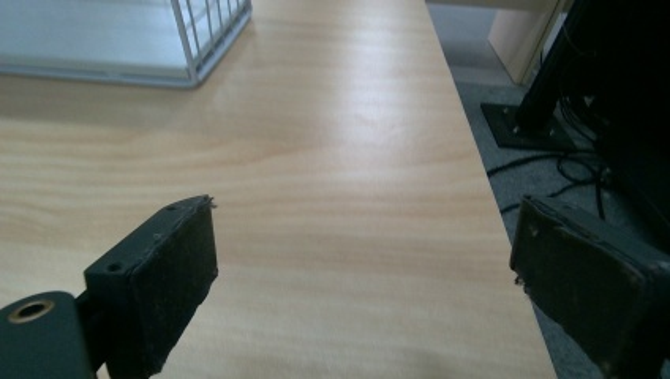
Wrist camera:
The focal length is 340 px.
Please tell me the depth of point x=220, y=292 as seen from the camera. Give it in m. Round it. Answer in a sentence.
=> That's 0.15 m.
What depth would a depth sensor at the camera report for point x=223, y=212? Give it in m. Round it. Tell me briefly.
=> About 0.18 m.
Guess how far point x=76, y=270 is from the lens. Give it in m. Round it. Tell me briefly.
=> Roughly 0.15 m from the viewpoint.
